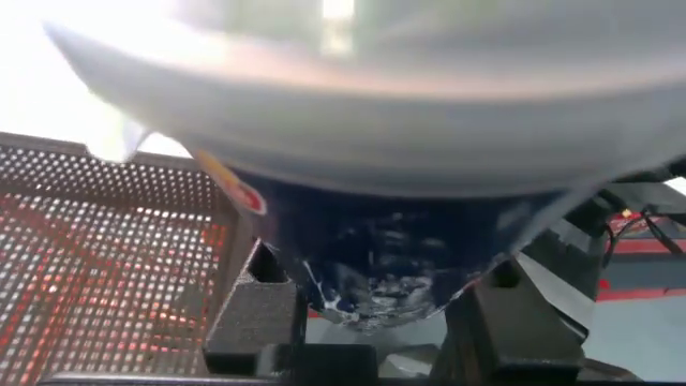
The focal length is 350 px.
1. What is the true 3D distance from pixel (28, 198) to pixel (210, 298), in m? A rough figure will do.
0.24 m
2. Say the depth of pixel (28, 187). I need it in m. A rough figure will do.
0.40 m
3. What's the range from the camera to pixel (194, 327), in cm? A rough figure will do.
39 cm
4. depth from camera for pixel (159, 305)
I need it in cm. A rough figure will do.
39 cm
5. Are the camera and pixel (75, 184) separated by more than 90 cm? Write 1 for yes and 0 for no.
0
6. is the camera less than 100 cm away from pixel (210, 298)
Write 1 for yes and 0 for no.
1
